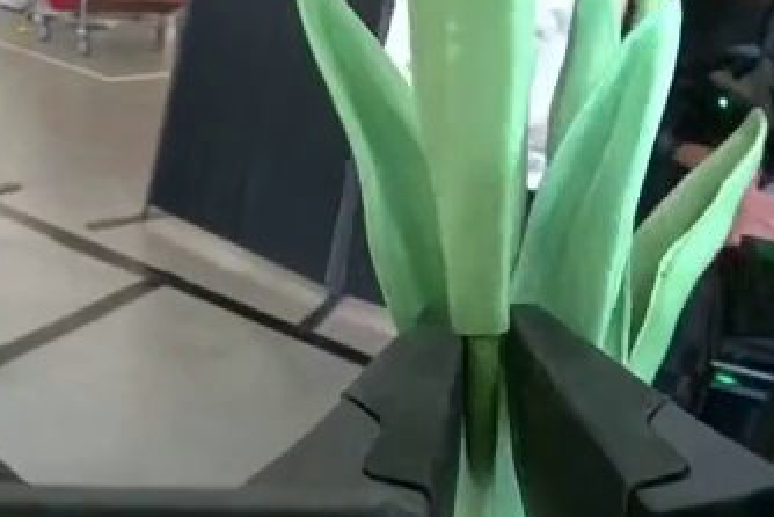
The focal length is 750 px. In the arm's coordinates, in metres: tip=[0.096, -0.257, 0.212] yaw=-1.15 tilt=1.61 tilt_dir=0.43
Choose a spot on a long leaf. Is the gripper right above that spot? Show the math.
Long leaf: pixel (580, 232)
Going straight down, the gripper lands at: (491, 343)
Error right in the image ≈ 0.010 m
Error up in the image ≈ 0.004 m
Image right, in the arm's axes = (cos(yaw), sin(yaw)) = (cos(-1.15), sin(-1.15)) = (0.408, -0.913)
Image up, in the arm's axes = (-sin(yaw), cos(yaw)) = (0.913, 0.408)
Move = error right × image right + error up × image up = 0.010 × (0.408, -0.913) + 0.004 × (0.913, 0.408) = (0.008, -0.007) m
Target = tip + move = (0.096, -0.257) + (0.008, -0.007) = (0.104, -0.264) m
Length of the move = √(0.008² + (-0.007)²) = 0.011 m
Lined up (within 0.02 m)? 0.011 < 0.02, so yes
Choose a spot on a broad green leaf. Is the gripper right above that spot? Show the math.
Broad green leaf: pixel (362, 79)
Going straight down, the gripper lands at: (491, 343)
Error right in the image ≈ -0.026 m
Error up in the image ≈ 0.014 m
Image right, in the arm's axes = (cos(yaw), sin(yaw)) = (cos(-1.15), sin(-1.15)) = (0.408, -0.913)
Image up, in the arm's axes = (-sin(yaw), cos(yaw)) = (0.913, 0.408)
Move = error right × image right + error up × image up = -0.026 × (0.408, -0.913) + 0.014 × (0.913, 0.408) = (0.002, 0.029) m
Target = tip + move = (0.096, -0.257) + (0.002, 0.029) = (0.098, -0.228) m
Length of the move = √(0.002² + 0.029²) = 0.029 m
Lined up (within 0.02 m)? 0.029 ≥ 0.02, so no
